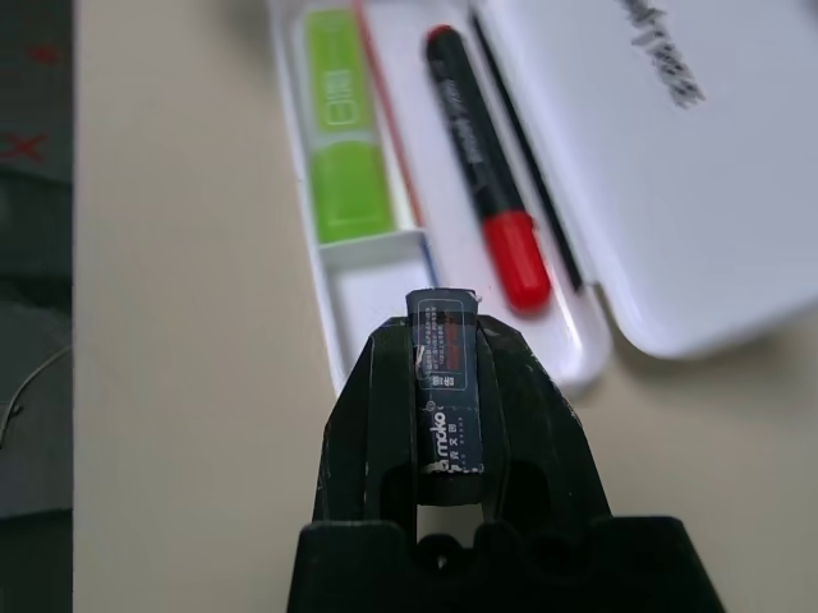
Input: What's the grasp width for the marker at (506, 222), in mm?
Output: 16 millimeters
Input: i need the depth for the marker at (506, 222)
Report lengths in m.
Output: 0.170 meters
